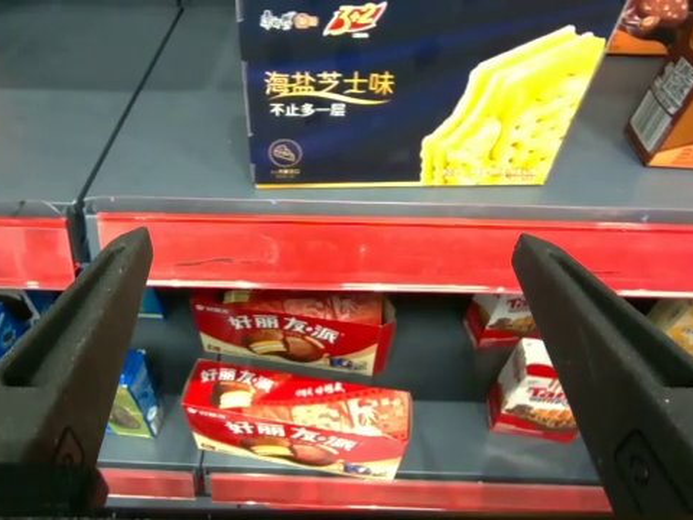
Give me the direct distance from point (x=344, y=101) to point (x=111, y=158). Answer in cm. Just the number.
15
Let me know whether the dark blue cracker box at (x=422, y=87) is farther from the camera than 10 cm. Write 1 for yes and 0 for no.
1
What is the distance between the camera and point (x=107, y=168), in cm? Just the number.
27
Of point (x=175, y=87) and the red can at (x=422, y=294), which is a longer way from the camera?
not in the image
